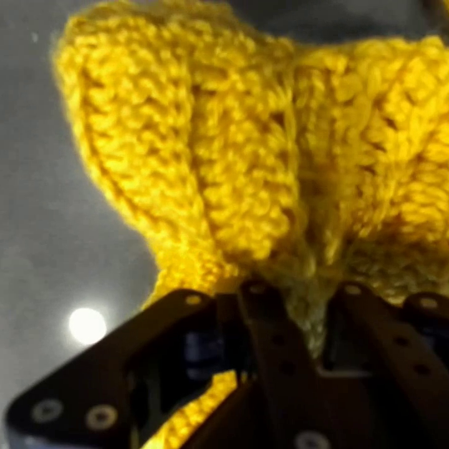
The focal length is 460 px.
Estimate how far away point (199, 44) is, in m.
0.126
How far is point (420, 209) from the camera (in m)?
0.140
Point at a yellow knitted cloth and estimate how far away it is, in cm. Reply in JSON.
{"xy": [236, 137], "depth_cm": 12.8}
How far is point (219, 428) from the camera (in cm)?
8.2
